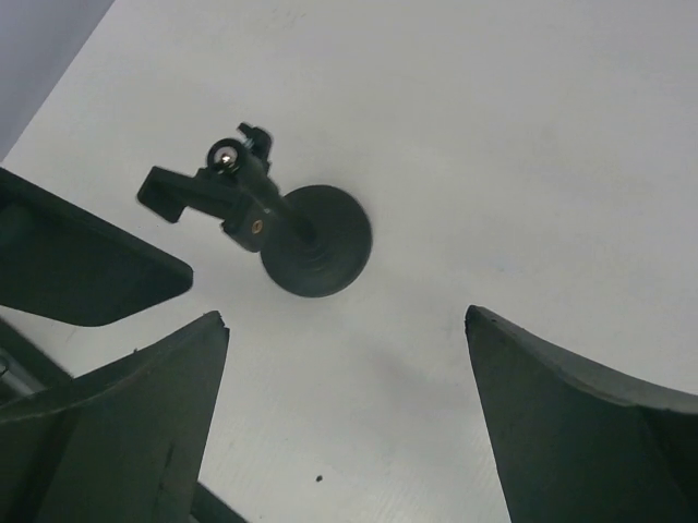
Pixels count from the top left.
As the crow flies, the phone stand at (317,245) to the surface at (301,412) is 152 millimetres.
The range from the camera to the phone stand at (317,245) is 401 millimetres.
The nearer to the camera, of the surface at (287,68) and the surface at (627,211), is the surface at (627,211).
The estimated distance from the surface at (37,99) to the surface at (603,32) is 734 millimetres.
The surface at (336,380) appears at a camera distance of 380 millimetres.
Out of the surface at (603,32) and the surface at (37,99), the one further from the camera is the surface at (37,99).
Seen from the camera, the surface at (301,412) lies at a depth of 379 millimetres.
